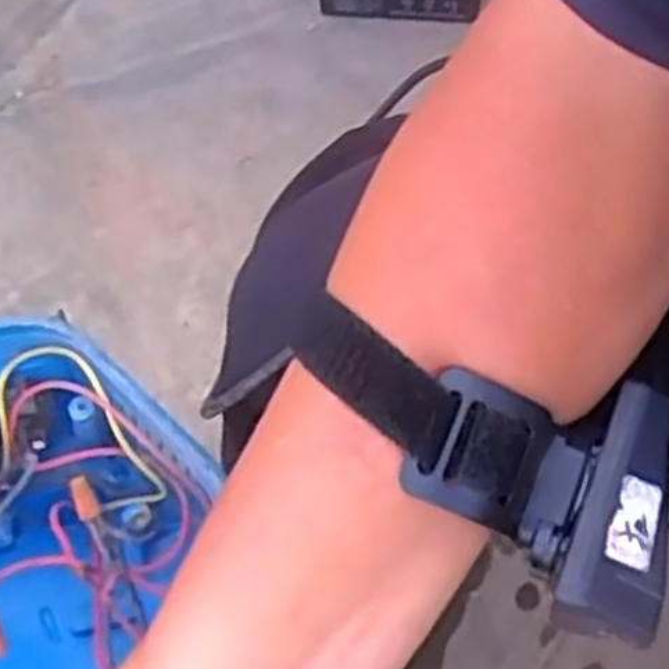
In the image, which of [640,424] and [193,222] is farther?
[193,222]

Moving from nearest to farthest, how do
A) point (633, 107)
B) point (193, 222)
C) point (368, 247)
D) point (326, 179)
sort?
point (633, 107) → point (368, 247) → point (326, 179) → point (193, 222)

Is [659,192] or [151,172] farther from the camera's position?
[151,172]

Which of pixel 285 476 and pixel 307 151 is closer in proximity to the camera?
pixel 285 476

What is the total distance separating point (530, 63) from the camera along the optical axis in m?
0.262

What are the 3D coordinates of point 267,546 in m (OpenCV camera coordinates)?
(-0.017, 0.055, 0.273)

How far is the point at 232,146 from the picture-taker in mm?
863

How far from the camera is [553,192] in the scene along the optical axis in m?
0.262

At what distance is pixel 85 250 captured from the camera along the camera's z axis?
2.794 feet

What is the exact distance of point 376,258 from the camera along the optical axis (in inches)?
11.10

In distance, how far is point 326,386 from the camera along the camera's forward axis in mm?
279

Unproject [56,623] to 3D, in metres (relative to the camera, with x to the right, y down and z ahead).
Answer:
(-0.115, 0.120, 0.451)

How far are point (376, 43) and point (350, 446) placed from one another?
684 mm

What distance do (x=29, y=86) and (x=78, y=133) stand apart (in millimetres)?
68

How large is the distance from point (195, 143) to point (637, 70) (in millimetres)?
647

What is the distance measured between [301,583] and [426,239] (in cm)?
9.7

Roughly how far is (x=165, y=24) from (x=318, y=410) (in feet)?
2.372

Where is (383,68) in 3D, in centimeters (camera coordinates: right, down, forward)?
(4.5, -24.4, 88.7)

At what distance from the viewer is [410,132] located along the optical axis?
0.292 meters

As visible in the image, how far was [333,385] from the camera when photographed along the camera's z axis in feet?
0.912

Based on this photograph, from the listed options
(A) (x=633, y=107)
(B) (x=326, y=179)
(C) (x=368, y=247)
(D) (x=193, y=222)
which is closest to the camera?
(A) (x=633, y=107)

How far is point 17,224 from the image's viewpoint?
0.872 m

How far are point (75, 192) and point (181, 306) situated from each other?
0.138 meters
